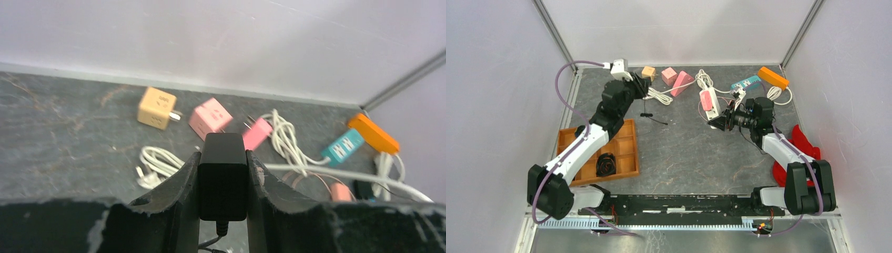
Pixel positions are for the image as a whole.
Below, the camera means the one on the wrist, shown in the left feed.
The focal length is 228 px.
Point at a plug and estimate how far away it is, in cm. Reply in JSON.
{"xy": [223, 180], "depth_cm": 11.4}
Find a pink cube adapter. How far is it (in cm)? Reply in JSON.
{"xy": [210, 117], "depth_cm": 45.2}
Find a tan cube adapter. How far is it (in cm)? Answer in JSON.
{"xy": [156, 107], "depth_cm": 42.0}
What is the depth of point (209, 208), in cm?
11.7
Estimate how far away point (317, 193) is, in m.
0.534
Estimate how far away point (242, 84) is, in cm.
61.1
